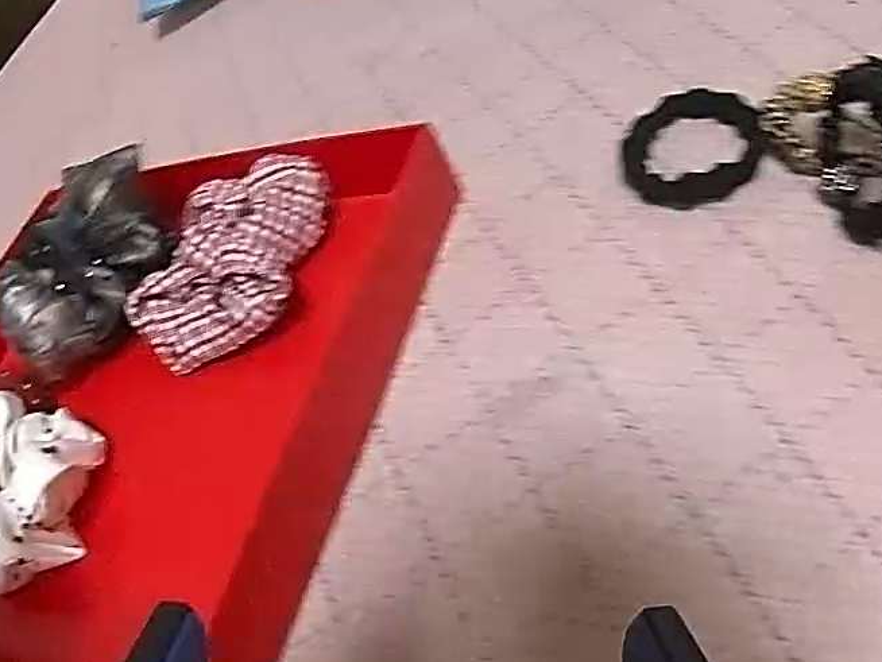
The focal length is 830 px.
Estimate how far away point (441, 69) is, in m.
0.377
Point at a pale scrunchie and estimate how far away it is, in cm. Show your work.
Position in the image: (221, 290)
Opposite edges: (169, 367), (295, 155)
Apparent size = √((295 - 169)² + (367 - 155)²) = 247 px
Real size ≈ 9.7 cm
Depth = focal length × real size / apparent size = 830 × 9.7 / 247 = 32.6 cm
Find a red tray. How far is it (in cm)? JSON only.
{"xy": [213, 496], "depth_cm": 27.6}
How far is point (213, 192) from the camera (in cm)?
32.8
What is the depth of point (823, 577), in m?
0.184
